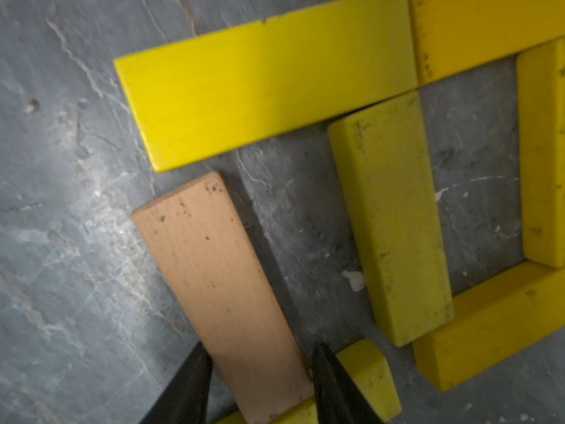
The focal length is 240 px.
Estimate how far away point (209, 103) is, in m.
0.065
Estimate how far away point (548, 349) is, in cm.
13.3
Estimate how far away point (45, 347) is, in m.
0.083
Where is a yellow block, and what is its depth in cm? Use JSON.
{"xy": [377, 138], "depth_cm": 7.7}
